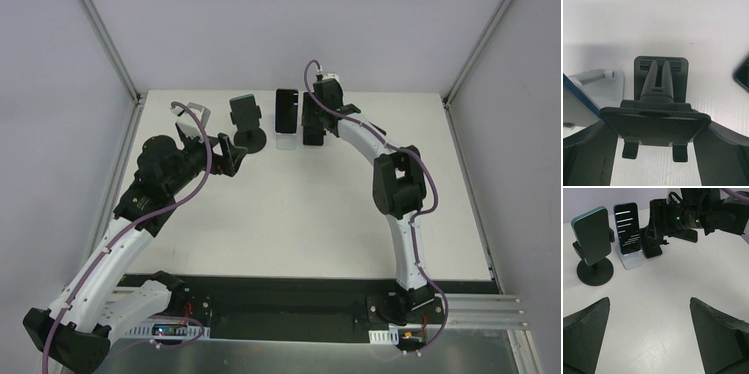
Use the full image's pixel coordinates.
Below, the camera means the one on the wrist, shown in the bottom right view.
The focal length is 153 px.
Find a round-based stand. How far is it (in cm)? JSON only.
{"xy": [596, 273], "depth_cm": 46.9}
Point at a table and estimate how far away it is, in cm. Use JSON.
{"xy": [662, 285], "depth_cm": 51.7}
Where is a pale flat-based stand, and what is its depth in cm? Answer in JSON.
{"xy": [630, 261], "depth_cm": 53.1}
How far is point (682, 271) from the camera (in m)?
0.56
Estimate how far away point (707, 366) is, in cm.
10.5
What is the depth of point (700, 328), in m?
0.12
